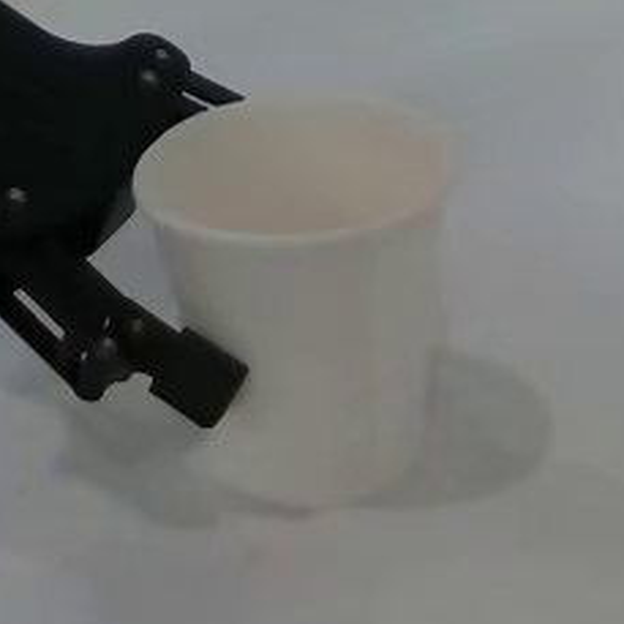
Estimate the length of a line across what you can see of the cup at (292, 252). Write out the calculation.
True span ≈ 9.8 cm
Edges: (292, 96), (292, 508)
Apparent span = 508 - 96 = 412 px
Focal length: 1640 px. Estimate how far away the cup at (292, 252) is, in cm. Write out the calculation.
Depth = focal length × true span / apparent span = 1640 × 9.8 / 412 = 39.0 cm
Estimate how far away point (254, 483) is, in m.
0.40
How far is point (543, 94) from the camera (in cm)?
57.1
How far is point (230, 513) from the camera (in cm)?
40.6
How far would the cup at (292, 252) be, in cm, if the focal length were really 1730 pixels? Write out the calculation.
Depth = focal length × true span / apparent span = 1730 × 9.8 / 412 = 41.2 cm
